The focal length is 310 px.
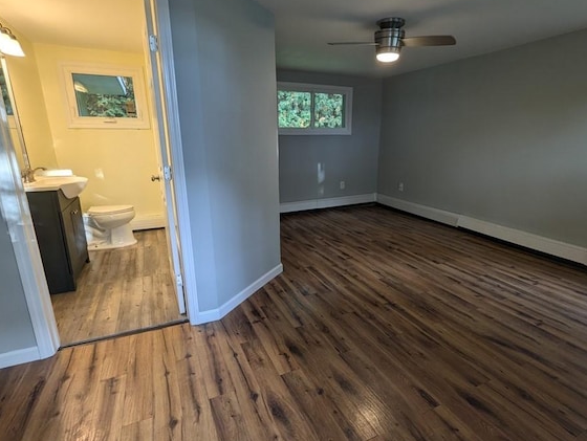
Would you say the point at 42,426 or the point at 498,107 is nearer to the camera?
the point at 42,426

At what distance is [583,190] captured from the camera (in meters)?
2.88

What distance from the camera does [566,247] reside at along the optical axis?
9.97 ft

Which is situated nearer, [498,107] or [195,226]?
[195,226]

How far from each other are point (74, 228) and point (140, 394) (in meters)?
1.88

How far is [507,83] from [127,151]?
4.60 meters

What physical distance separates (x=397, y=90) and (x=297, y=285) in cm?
395

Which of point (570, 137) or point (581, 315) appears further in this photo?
point (570, 137)

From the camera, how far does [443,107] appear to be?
424cm

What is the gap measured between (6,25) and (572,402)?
15.8 feet

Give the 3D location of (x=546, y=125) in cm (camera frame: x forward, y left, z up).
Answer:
(308, -262, 99)

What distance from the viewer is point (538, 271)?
2886mm

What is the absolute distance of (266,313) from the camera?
2.31 m

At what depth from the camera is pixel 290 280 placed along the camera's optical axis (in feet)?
9.27

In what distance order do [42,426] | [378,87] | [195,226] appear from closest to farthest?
[42,426]
[195,226]
[378,87]

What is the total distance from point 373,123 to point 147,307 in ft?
15.2

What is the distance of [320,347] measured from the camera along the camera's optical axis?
1.93 metres

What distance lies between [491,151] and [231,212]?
3.30 m

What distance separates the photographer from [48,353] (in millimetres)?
1904

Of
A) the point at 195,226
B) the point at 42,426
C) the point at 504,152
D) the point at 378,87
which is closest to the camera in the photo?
the point at 42,426

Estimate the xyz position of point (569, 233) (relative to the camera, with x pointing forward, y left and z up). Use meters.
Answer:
(3.03, -2.82, -0.13)

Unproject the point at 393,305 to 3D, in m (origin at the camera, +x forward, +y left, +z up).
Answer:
(2.38, -0.78, -0.66)

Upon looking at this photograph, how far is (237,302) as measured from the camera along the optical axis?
241 cm
